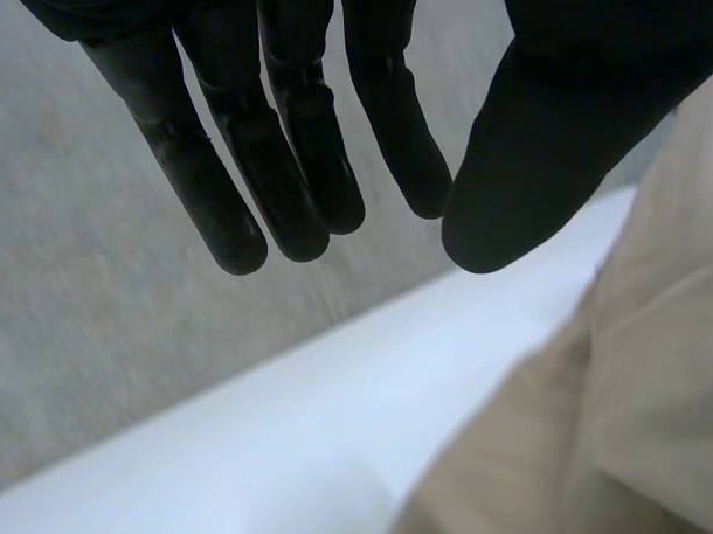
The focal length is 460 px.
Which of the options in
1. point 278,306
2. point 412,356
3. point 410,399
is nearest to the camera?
point 410,399

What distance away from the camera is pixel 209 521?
1.364 ft

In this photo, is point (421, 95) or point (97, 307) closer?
point (97, 307)

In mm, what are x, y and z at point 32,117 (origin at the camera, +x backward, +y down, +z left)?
(-581, -189, 409)

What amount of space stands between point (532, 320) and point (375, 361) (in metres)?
0.199

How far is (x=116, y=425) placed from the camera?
64.4 cm

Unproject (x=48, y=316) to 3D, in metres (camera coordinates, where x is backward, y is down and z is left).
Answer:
(-0.606, 0.065, 0.406)

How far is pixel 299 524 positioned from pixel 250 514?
5.7 centimetres

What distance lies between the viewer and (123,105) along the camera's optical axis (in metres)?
0.612

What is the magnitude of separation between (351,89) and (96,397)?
58.0 cm

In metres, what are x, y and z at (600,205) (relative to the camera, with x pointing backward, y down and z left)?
(-0.856, -0.117, -0.461)

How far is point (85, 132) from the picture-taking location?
601mm

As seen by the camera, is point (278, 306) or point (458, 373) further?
point (278, 306)

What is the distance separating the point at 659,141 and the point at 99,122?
101.6 centimetres

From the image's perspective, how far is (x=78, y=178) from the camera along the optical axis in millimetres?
603

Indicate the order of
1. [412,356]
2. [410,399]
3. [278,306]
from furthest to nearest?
[278,306], [412,356], [410,399]

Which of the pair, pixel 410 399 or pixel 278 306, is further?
pixel 278 306

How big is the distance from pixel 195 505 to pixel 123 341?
28.7cm

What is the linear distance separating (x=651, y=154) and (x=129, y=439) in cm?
106.7

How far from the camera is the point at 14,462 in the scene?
1.996ft

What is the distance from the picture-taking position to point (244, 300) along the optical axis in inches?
27.02

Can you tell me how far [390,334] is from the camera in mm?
643

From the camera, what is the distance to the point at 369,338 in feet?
2.147
